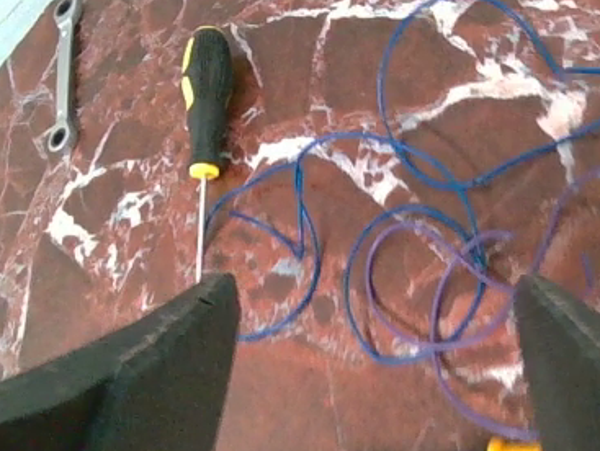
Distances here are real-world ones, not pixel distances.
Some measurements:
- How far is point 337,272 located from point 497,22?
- Approx. 127 millimetres.
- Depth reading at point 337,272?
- Approx. 267 millimetres.
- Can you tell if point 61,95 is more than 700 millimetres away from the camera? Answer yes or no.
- No.
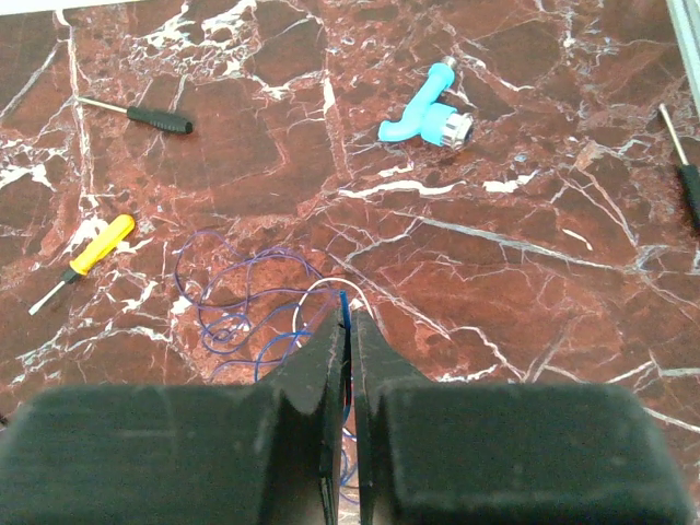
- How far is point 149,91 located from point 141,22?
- Approx. 97 millimetres.
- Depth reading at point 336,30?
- Approx. 479 millimetres.
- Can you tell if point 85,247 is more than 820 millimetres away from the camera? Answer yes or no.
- No.
